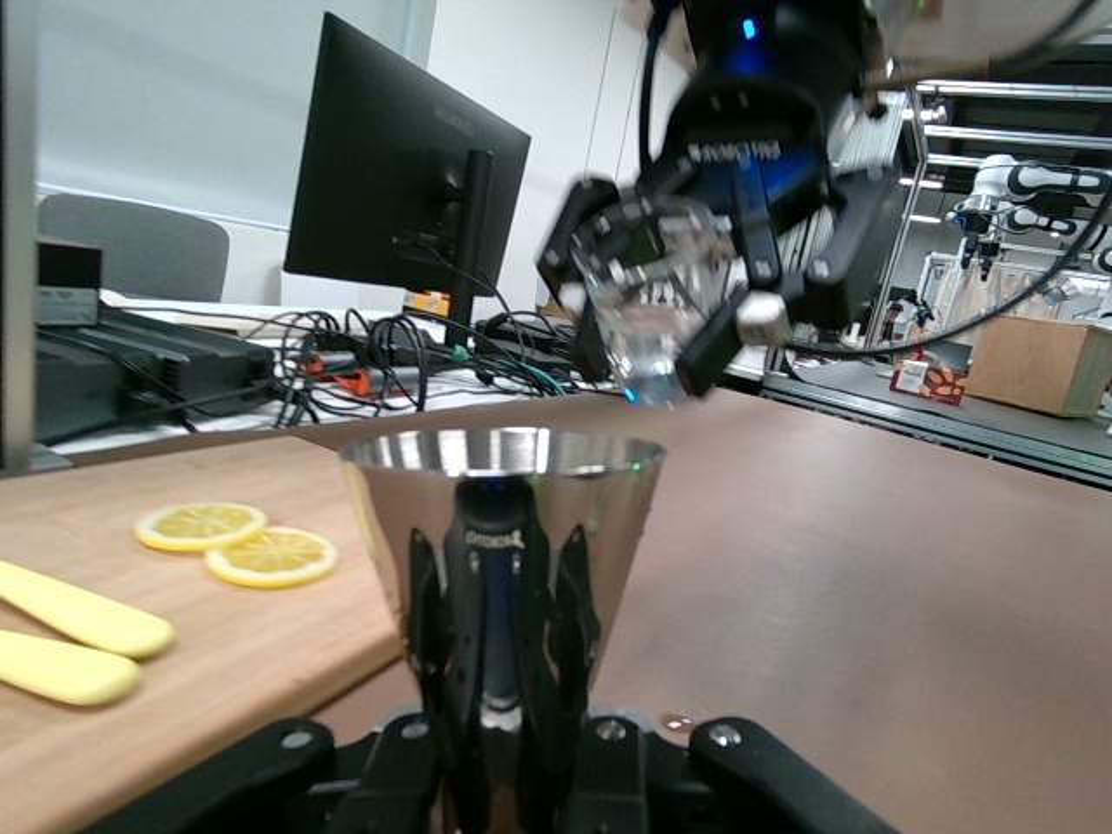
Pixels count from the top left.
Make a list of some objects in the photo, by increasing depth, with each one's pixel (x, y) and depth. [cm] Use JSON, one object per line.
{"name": "yellow-handled utensil", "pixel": [61, 671], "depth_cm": 21.8}
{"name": "yellow-handled utensil", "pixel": [112, 626], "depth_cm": 24.2}
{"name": "wooden cutting board", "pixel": [240, 661], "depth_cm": 24.8}
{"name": "lemon slice", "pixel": [278, 556], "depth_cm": 32.3}
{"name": "lemon slice", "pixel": [190, 527], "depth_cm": 33.0}
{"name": "black computer monitor", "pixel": [405, 181], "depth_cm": 98.7}
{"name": "gray chair", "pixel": [148, 251], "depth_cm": 190.6}

